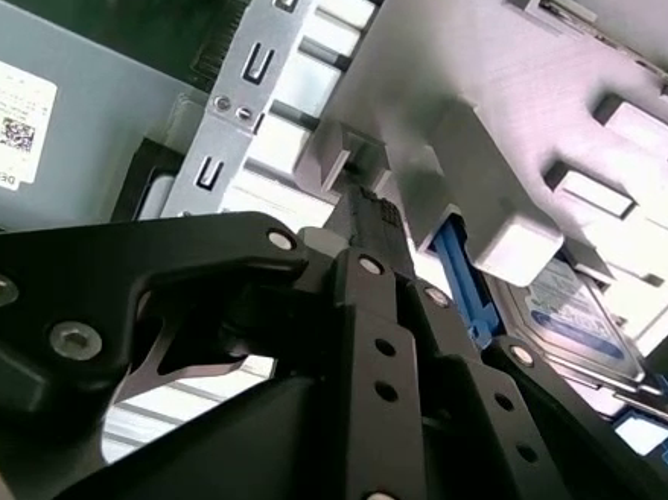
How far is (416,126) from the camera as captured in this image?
0.357 m

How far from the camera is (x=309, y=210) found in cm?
39.1

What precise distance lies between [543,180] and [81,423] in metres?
0.350

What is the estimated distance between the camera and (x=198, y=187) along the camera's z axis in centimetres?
18.8

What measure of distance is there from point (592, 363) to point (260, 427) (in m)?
0.243

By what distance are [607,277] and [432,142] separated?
0.137 metres

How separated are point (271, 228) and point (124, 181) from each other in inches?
4.00

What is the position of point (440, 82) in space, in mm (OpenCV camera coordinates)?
(60, -95, 343)

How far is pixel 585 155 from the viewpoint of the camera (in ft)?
1.211

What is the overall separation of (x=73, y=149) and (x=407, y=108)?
0.680 feet

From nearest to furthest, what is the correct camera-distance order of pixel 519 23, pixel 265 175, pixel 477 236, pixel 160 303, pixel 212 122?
pixel 160 303 < pixel 212 122 < pixel 477 236 < pixel 519 23 < pixel 265 175

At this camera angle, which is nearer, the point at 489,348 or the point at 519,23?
the point at 489,348

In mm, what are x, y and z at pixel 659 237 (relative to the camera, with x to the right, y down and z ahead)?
(222, -8, 413)

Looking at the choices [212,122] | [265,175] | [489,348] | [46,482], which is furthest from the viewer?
[265,175]

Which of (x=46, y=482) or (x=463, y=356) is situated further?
(x=463, y=356)

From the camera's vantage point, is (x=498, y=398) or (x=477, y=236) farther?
(x=477, y=236)

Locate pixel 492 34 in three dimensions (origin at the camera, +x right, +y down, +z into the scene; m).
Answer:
(0.086, -0.117, 0.330)

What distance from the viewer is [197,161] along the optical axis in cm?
18.4

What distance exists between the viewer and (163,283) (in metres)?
0.092

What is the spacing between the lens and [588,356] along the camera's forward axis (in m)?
0.284

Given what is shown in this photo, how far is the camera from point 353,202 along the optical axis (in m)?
0.158

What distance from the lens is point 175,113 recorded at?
0.189m
